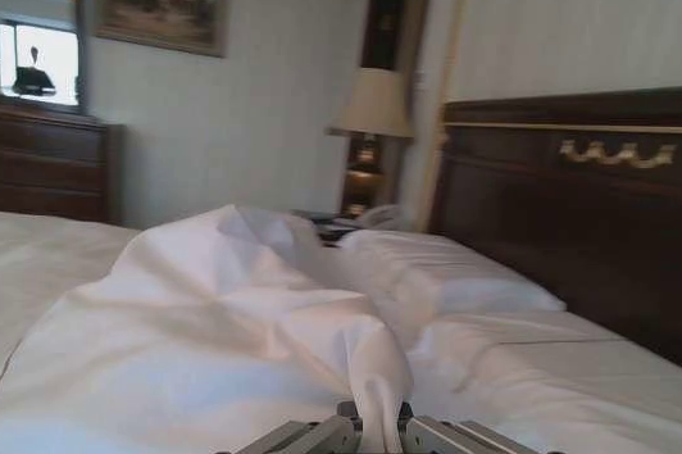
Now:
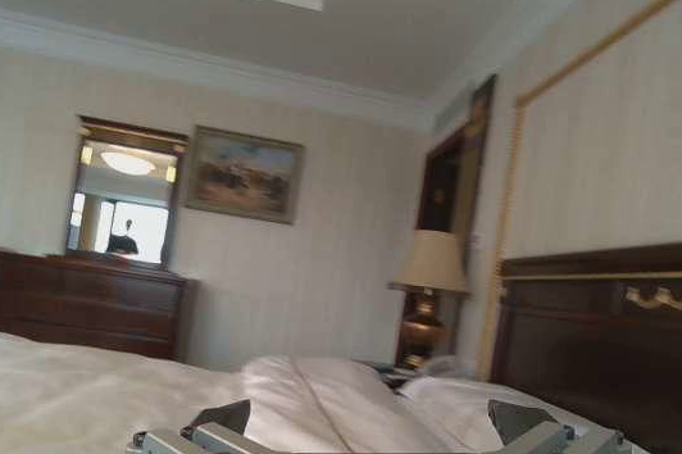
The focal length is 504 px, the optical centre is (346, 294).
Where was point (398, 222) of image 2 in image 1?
[340, 57]
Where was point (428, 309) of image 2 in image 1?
[370, 156]
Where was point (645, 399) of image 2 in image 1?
[566, 252]
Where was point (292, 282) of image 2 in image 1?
[229, 126]
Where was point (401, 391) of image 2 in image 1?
[340, 244]
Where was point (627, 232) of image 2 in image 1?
[571, 78]
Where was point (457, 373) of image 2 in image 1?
[396, 223]
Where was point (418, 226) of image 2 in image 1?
[362, 62]
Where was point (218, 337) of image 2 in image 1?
[154, 188]
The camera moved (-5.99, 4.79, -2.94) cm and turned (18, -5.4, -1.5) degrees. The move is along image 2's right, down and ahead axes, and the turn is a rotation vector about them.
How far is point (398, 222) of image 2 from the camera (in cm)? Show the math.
Same point in image 1: (340, 57)
Lens distortion: small
Corrected for the turn = (340, 57) rotated by (-18, 5.4, 1.5) degrees = (390, 231)
Shift in y = 231 - 222 = 9 px, too small to triangulate
Depth ≈ 392.0 cm
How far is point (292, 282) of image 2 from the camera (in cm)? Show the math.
Same point in image 1: (229, 126)
Lens distortion: small
Corrected for the turn = (229, 126) rotated by (-18, 5.4, 1.5) degrees = (285, 289)
Shift in x = 285 - 292 = -7 px, too small to triangulate
Depth ≈ 380.8 cm
